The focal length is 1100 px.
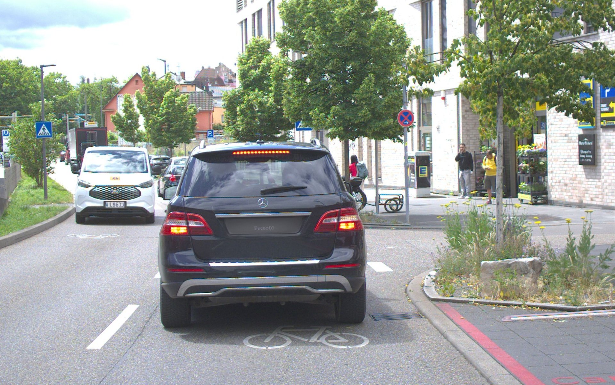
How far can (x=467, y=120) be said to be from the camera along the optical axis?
37121 mm

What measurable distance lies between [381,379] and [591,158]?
21.9m

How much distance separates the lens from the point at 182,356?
346 inches

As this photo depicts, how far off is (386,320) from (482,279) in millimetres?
1265

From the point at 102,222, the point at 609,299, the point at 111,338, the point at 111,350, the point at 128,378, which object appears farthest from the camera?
the point at 102,222

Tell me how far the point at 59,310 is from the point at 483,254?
17.2ft

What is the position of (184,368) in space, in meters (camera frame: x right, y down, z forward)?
(-0.91, 1.34, 8.26)

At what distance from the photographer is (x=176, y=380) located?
796 centimetres

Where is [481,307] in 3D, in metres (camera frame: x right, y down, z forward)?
(1.77, 1.18, 11.04)

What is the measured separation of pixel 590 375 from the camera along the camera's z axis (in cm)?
761

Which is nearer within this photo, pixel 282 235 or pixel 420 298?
pixel 282 235

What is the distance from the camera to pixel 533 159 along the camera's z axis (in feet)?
117

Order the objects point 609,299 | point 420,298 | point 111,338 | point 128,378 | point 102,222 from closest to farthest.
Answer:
point 128,378 < point 111,338 < point 609,299 < point 420,298 < point 102,222

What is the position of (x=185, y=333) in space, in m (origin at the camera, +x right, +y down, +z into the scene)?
(-1.09, 1.30, 9.96)

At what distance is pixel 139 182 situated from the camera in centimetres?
2722

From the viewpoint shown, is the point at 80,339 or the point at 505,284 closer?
the point at 80,339

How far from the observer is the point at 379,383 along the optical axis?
7.70 m

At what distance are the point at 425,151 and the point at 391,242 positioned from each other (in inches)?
640

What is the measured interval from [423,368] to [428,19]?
110 ft

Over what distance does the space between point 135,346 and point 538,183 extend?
23315mm

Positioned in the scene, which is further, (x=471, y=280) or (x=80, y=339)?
(x=471, y=280)

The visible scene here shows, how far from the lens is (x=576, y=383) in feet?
24.2

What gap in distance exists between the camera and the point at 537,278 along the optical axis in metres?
11.3
